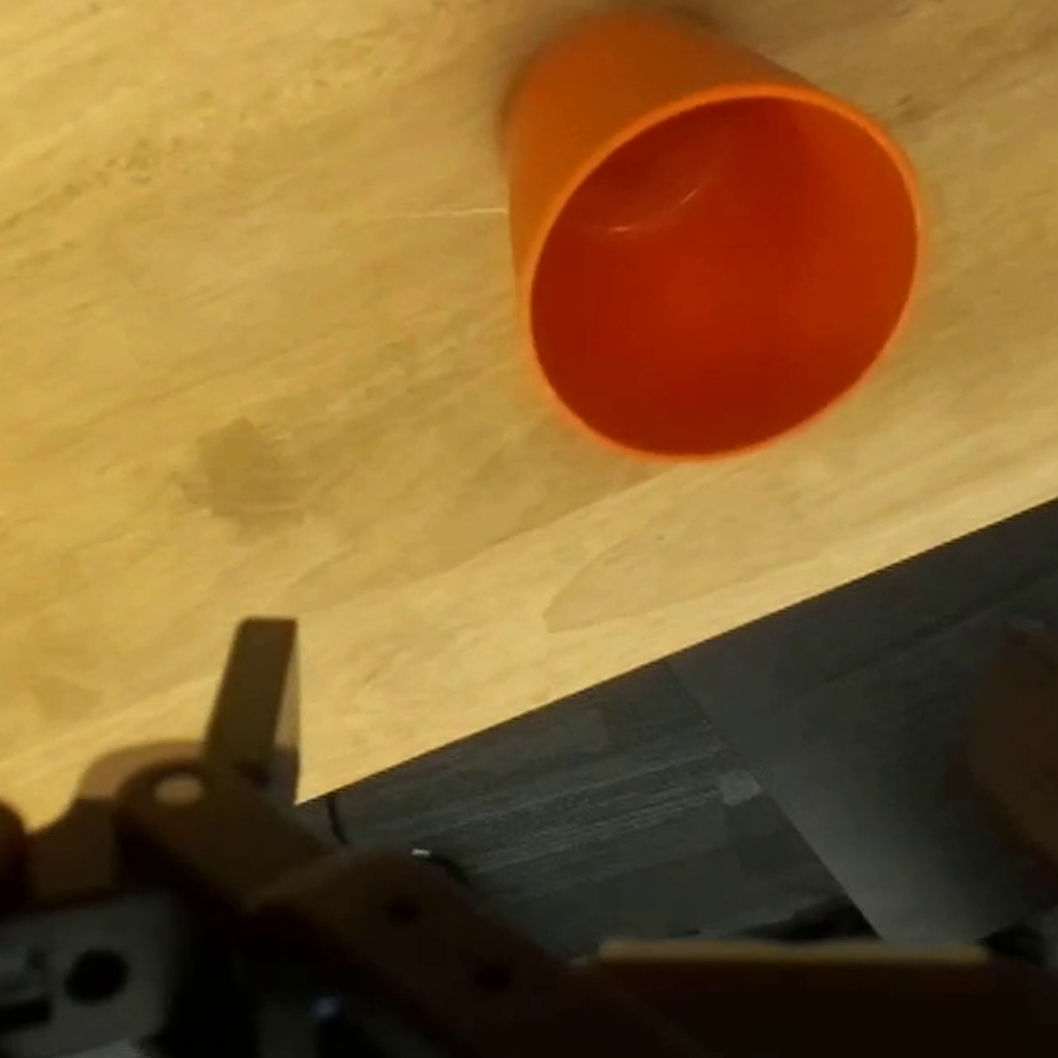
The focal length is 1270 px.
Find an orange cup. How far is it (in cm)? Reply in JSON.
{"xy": [710, 202], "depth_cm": 30.1}
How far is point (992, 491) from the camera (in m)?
0.377
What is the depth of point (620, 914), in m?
1.706
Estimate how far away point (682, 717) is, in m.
1.488
